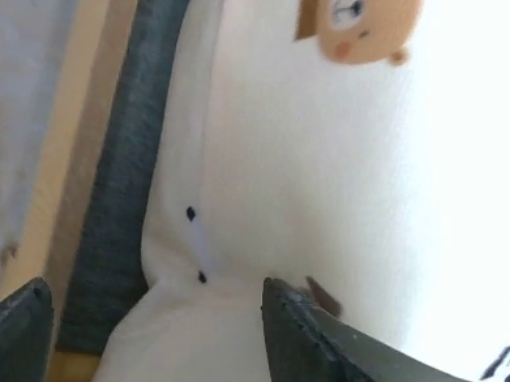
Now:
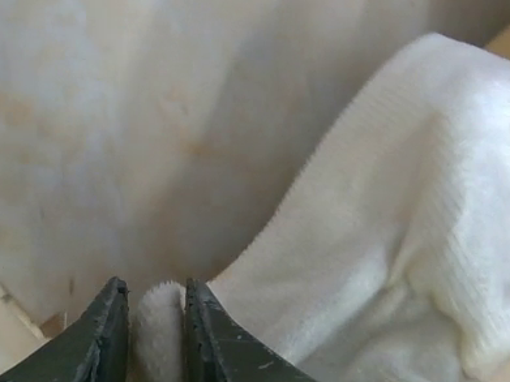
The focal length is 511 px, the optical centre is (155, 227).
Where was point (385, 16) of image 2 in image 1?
out of view
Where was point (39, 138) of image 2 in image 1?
out of view
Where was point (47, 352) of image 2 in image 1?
on the gripper
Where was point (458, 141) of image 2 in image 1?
out of view
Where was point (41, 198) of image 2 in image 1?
out of view
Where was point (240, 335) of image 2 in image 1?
on the gripper
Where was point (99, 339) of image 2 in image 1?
on the gripper
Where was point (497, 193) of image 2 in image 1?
out of view
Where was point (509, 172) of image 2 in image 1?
out of view
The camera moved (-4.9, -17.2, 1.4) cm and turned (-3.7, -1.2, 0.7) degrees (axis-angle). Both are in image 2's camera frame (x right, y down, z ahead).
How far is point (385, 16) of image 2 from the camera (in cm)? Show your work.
In image 1: out of view, so can't triangulate
Estimated depth ≈ 25.1 cm
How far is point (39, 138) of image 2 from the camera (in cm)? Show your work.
In image 1: out of view, so can't triangulate
Estimated depth ≈ 20.3 cm
